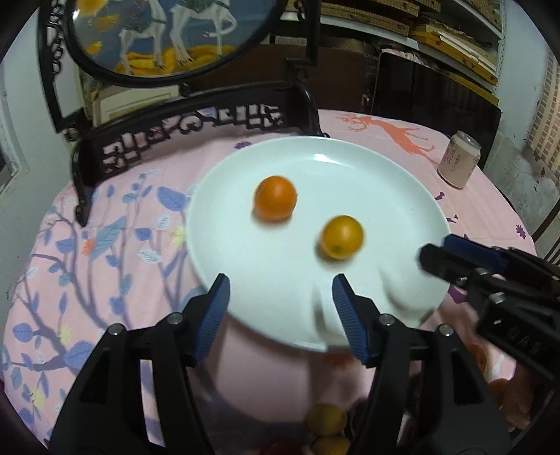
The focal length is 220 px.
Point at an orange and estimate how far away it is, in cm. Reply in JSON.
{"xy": [275, 195], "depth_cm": 18.4}
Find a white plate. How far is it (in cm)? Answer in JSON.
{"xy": [280, 283], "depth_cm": 16.4}
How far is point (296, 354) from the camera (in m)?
0.130
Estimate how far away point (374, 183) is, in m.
0.248
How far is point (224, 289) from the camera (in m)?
0.108
